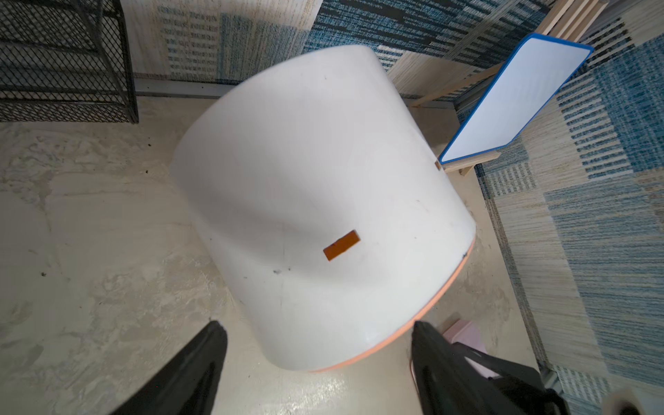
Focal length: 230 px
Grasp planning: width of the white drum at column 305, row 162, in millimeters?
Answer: Just about 178 mm.
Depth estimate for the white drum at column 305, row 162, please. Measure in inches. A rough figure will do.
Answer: Somewhere near 6 in.
